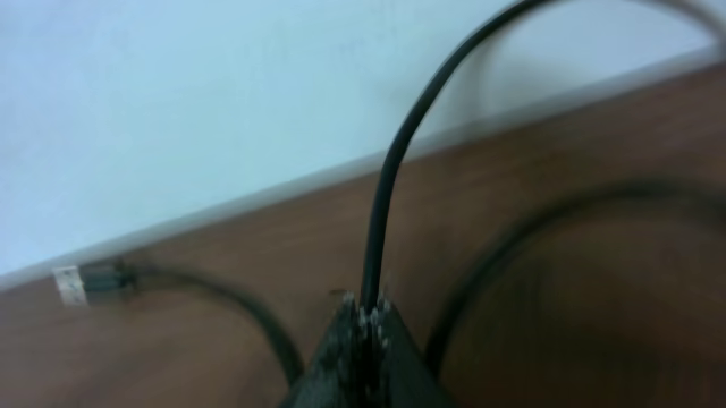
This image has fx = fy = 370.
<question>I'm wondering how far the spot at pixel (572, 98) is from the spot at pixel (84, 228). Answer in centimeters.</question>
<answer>24.8 centimeters</answer>
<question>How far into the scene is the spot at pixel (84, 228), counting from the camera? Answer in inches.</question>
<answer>7.7 inches</answer>
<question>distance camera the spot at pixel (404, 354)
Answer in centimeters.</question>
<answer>6.7 centimeters</answer>
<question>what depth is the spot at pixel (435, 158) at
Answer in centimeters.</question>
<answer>16.9 centimeters</answer>
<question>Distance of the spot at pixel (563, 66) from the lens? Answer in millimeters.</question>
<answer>144 millimeters</answer>
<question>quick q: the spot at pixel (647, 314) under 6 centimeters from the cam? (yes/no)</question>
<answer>No</answer>
